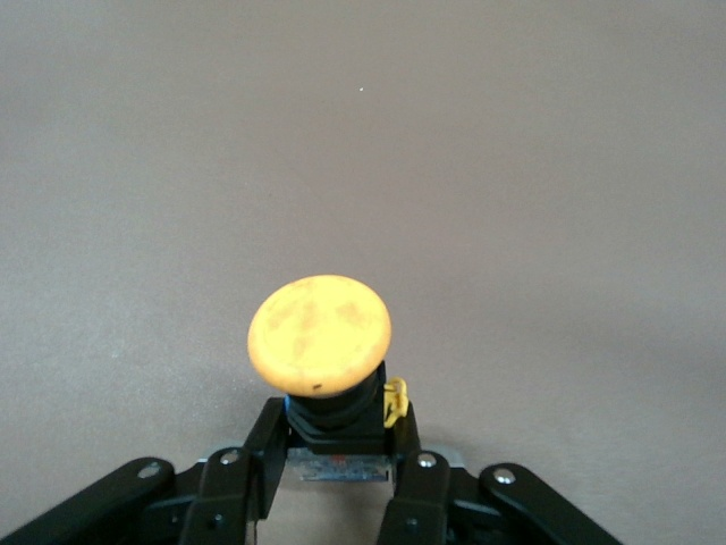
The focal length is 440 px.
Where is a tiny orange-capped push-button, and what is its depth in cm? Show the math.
Pixel: (319, 335)
Opposite edges: (248, 336), (390, 336)
Span in the image = 390 - 248 = 142 px
Real span ~ 3.6 cm
Depth = focal length * real span / span in the image = 440 * 3.6 / 142 = 11.2 cm
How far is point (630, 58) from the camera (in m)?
0.317
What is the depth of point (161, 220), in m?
0.252
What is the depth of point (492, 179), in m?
0.261
